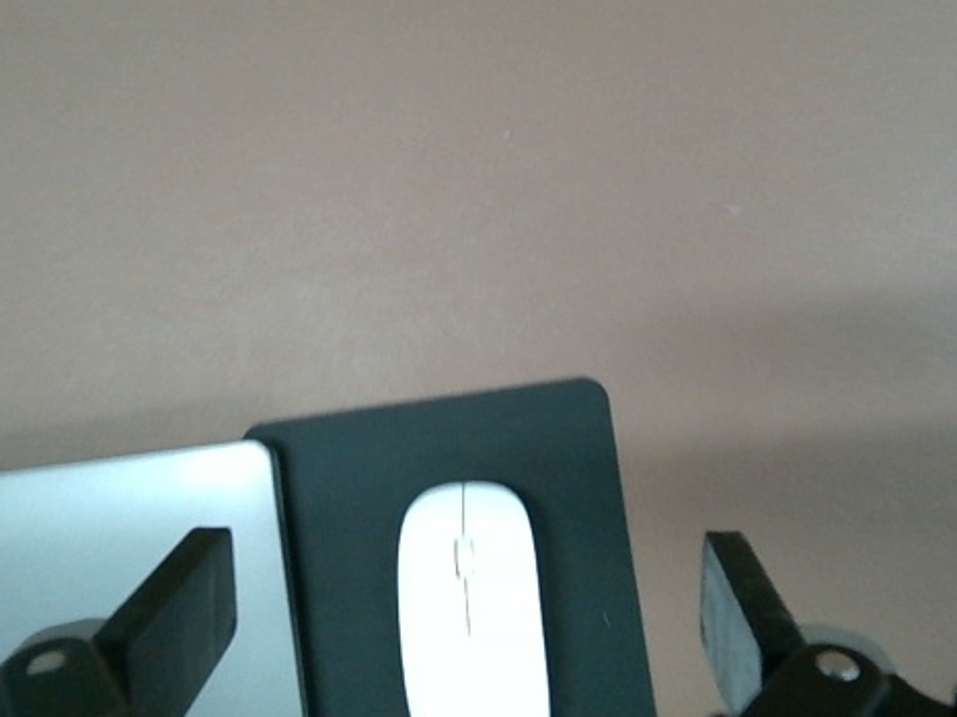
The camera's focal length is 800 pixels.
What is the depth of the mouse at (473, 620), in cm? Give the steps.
Actual span ≈ 5.9 cm
Edges: (398, 627), (542, 615)
Apparent span = √((542 - 398)² + (627 - 615)²) = 144 px
Distance from the camera = focal length · actual span / apparent span = 800 · 5.9 / 144 = 32.8 cm
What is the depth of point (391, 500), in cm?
34.3
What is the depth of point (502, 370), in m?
0.342
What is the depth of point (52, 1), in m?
0.375
